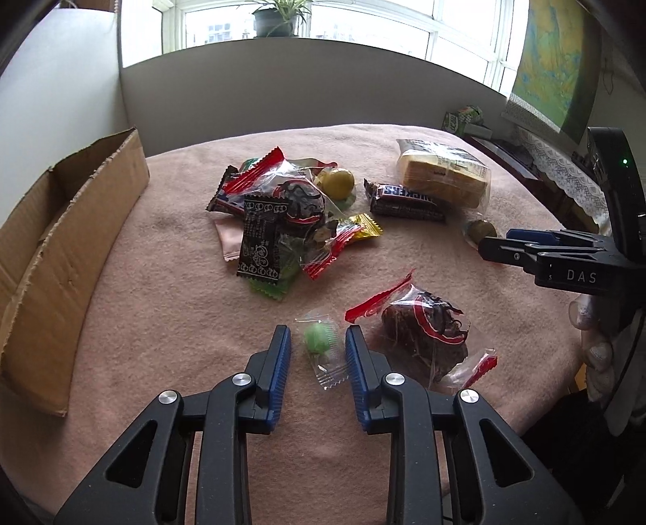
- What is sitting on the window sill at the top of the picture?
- It is a plant in a dark pot.
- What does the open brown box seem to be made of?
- Corrugated cardboard
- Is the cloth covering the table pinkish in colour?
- Yes, it's pinkish.
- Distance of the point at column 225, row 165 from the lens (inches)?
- Close to 9.4 in.
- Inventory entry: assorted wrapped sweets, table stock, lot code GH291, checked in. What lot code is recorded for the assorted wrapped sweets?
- GH291
